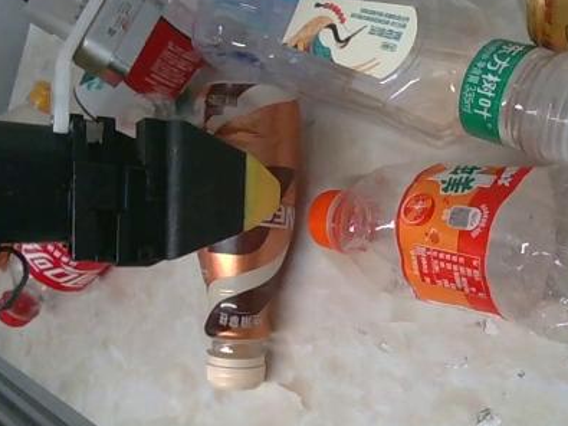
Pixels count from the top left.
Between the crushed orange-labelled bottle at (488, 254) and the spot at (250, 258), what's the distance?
14 cm.
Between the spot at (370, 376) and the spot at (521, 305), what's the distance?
11 cm.
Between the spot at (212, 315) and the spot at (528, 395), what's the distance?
17 cm.
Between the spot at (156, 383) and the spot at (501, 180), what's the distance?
28 cm.
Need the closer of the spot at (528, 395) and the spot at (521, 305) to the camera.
The spot at (521, 305).
